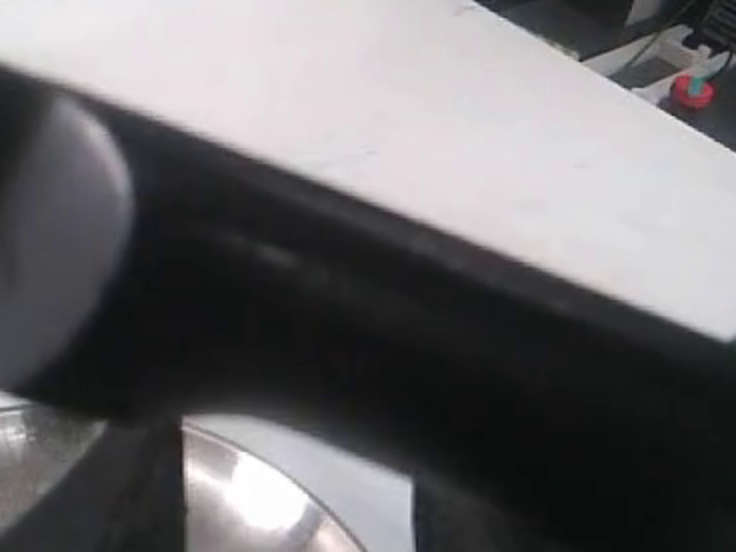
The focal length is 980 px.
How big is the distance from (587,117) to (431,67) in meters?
0.119

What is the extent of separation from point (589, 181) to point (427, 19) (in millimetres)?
240

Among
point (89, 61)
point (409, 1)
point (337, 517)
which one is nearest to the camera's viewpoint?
point (337, 517)

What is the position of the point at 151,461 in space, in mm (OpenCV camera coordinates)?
(-23, 20, 107)

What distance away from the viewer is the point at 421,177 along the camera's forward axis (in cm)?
61.6

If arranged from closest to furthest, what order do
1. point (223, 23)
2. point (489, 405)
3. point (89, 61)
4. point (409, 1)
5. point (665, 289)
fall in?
point (489, 405), point (665, 289), point (89, 61), point (223, 23), point (409, 1)

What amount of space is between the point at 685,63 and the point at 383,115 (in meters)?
2.201

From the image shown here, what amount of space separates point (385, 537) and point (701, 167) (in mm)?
405

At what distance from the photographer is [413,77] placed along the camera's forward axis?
2.365 ft

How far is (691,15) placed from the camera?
275.3 centimetres

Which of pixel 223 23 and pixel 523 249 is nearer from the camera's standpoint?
pixel 523 249

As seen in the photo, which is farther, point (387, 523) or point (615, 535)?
point (387, 523)

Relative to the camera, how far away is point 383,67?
0.726 m

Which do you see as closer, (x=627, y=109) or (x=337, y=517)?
(x=337, y=517)

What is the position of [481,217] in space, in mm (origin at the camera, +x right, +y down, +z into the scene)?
(67, -36, 594)

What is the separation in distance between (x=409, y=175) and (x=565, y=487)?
54.6cm

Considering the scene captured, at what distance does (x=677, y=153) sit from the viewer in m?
0.703

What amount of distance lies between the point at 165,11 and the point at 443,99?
0.732 feet

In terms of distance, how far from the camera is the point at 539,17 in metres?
2.704

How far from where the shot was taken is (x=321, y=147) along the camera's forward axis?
620mm

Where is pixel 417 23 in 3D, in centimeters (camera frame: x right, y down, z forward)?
(4.1, -20.8, 80.0)

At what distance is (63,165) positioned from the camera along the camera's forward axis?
2.55 inches

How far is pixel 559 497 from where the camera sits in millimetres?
76
